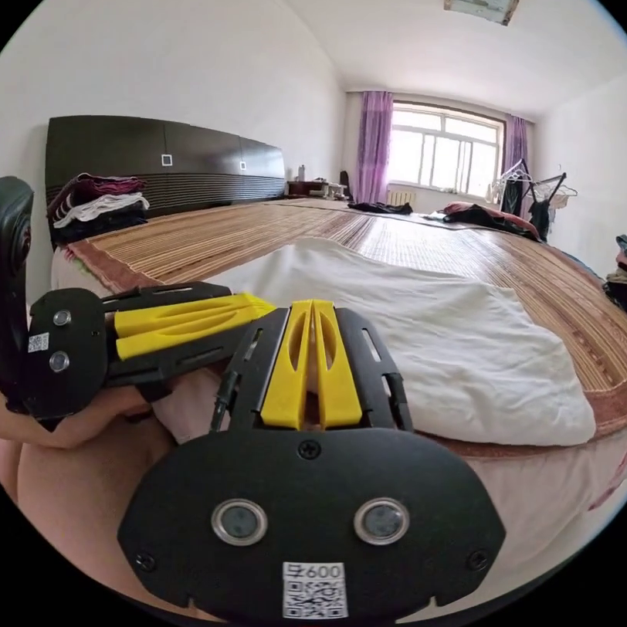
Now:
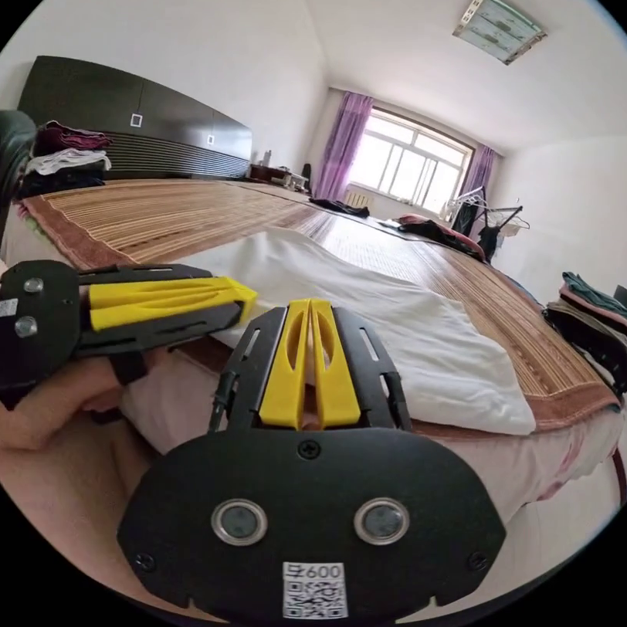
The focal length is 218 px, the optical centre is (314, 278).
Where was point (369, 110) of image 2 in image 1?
[391, 104]
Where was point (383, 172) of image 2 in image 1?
[420, 165]
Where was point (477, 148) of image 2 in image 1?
[507, 120]
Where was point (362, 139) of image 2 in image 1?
[391, 135]
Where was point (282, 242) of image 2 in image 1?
[309, 251]
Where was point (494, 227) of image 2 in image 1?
[543, 201]
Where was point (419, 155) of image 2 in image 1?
[452, 140]
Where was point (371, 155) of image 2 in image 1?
[404, 150]
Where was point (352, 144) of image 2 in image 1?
[383, 142]
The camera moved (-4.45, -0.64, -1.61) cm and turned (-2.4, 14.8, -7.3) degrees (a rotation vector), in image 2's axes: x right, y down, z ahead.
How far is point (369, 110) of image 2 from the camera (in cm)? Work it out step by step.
In image 1: (391, 104)
Lens distortion: too large to triangulate
Estimated depth ≈ 374.0 cm
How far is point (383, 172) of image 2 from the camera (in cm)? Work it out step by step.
In image 1: (420, 165)
Lens distortion: too large to triangulate
Estimated depth ≈ 438.4 cm
